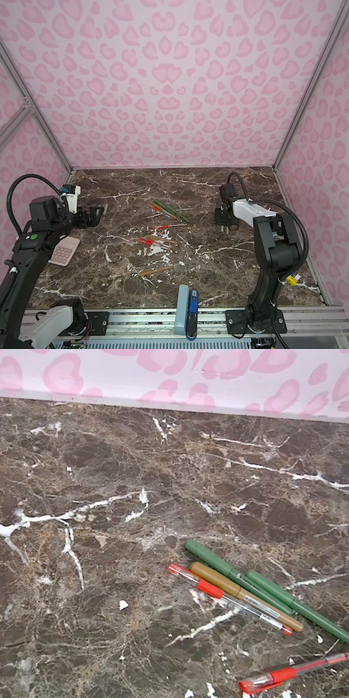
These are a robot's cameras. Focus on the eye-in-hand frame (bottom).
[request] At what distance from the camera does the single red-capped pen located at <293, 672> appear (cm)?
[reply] 38.2
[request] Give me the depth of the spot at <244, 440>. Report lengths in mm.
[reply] 591
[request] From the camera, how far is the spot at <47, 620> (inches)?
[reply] 12.3
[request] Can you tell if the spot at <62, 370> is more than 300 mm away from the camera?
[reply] Yep.
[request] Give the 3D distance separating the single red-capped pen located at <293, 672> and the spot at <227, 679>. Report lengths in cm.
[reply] 7.3
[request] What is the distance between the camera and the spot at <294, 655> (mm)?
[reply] 406
